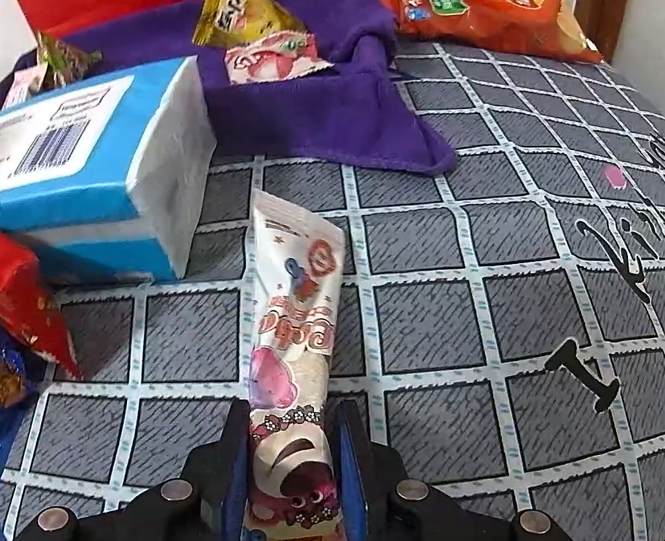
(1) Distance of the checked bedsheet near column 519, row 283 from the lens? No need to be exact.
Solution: 6 in.
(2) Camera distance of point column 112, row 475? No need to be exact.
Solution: 4 in.
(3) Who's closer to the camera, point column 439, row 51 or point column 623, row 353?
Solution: Point column 623, row 353.
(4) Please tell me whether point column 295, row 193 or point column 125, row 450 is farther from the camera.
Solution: Point column 295, row 193.
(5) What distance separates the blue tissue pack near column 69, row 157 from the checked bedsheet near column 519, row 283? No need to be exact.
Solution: 7 in.
